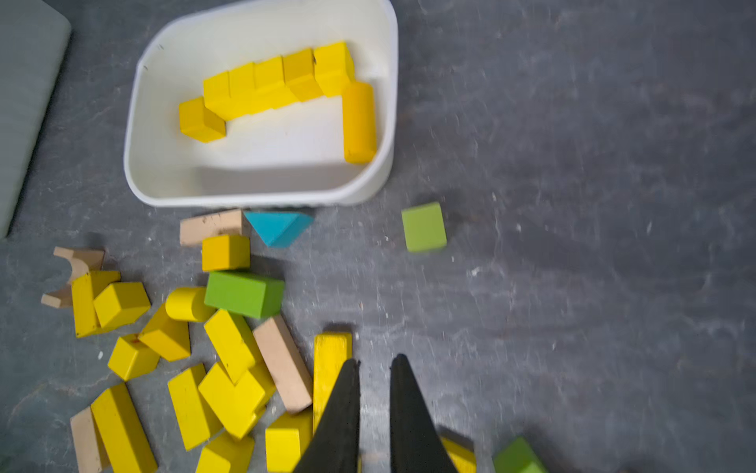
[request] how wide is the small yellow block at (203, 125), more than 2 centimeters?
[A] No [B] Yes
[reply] B
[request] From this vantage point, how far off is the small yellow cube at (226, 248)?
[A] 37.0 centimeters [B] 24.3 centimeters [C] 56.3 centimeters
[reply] B
